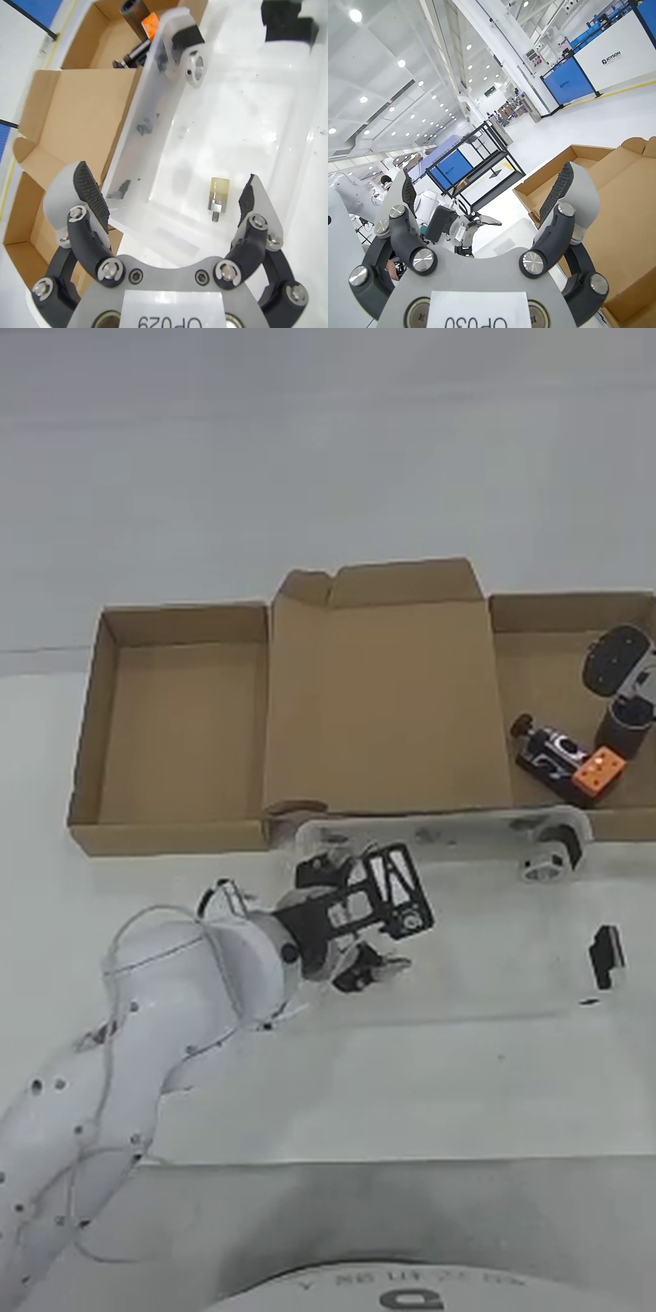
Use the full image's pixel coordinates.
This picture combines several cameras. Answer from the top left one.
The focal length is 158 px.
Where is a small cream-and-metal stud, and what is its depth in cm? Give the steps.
Location: (218, 197)
Endpoints: (215, 222), (220, 178)
Apparent size = √((220 − 215)² + (222 − 178)²) = 44 px
Real size ≈ 6.1 cm
Depth = focal length × real size ÷ apparent size = 158 × 6.1 ÷ 44 = 21.9 cm
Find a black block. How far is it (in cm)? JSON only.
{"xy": [286, 22], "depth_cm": 16.1}
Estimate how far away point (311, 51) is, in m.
0.175
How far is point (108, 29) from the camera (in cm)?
43.0
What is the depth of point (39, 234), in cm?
41.3
